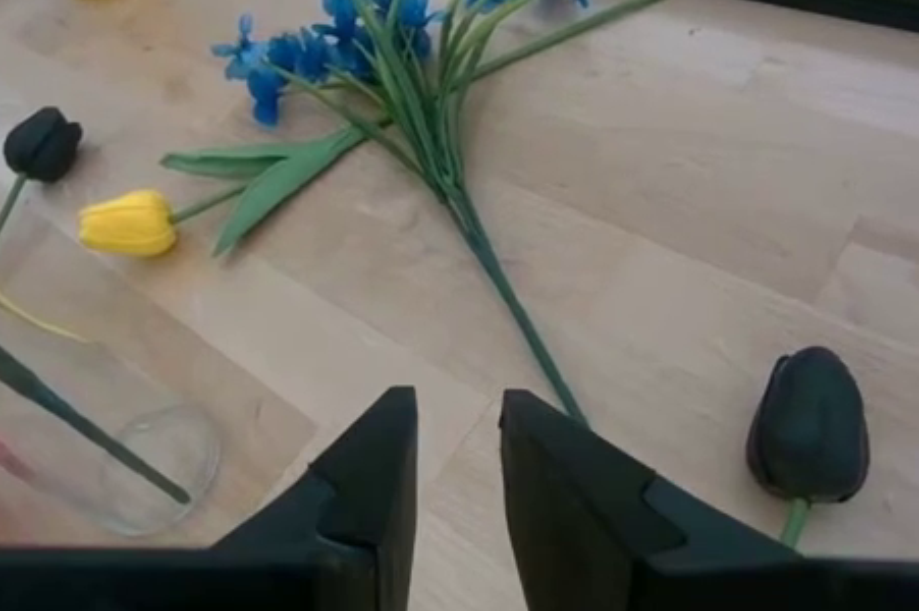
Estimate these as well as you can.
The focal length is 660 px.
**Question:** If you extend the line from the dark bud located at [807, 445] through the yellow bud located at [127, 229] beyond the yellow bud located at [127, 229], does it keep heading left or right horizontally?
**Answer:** left

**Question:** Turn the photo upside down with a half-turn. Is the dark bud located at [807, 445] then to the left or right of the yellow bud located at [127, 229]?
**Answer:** left

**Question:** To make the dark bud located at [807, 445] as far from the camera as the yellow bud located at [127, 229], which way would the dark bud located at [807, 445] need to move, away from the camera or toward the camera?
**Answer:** away from the camera

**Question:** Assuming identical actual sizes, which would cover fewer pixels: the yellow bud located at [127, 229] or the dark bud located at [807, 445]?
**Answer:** the yellow bud

